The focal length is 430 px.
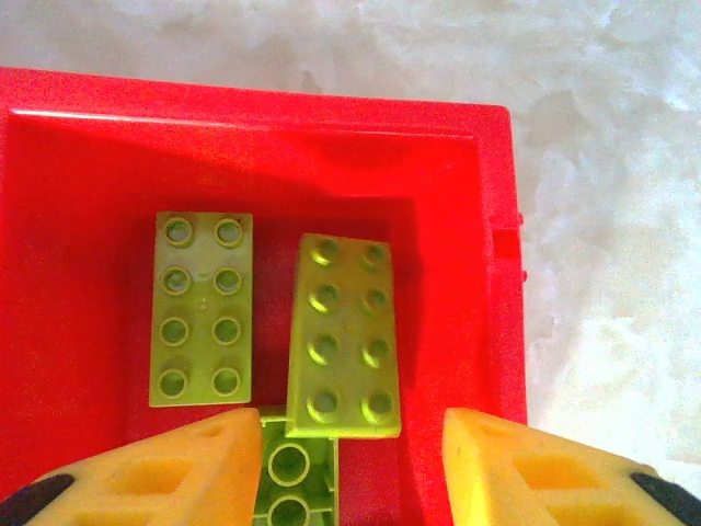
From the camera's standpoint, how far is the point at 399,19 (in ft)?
0.627

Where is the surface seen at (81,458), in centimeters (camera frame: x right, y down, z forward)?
(-7.2, 5.1, 11.4)

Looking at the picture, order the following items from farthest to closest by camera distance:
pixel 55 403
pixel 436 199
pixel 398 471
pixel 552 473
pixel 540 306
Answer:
pixel 540 306 → pixel 398 471 → pixel 436 199 → pixel 55 403 → pixel 552 473

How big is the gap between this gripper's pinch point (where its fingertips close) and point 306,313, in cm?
4.4

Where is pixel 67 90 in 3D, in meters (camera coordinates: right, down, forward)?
(-0.057, -0.036, 0.086)

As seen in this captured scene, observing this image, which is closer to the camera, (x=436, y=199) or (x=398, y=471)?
(x=436, y=199)

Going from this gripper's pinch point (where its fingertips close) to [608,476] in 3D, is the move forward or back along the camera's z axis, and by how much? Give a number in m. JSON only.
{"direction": "back", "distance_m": 0.030}

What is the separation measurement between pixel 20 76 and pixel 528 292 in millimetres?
182

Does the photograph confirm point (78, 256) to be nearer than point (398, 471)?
Yes

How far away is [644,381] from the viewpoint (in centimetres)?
19.2

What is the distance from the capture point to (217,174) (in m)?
0.115

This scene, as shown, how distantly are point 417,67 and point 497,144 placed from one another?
10.5cm

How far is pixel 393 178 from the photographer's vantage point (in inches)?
4.83

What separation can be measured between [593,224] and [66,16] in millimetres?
237

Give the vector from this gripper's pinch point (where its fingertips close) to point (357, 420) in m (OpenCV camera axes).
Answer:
(0.001, 0.009, 0.032)

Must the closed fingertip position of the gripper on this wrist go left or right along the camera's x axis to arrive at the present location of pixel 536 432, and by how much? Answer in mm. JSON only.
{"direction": "right", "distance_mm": 33}

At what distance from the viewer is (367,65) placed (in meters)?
0.186

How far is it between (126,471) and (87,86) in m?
0.074

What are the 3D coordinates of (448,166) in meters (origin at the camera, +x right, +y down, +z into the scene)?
(0.025, -0.026, 0.112)

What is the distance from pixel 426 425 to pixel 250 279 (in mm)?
73

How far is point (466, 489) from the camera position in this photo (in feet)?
0.257

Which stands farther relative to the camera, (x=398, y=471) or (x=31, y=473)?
(x=398, y=471)

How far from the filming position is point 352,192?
0.135 meters

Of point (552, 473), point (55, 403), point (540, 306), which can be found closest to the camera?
point (552, 473)

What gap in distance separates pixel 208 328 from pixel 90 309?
34mm

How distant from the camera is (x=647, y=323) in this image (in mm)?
196

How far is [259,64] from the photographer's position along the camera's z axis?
177mm
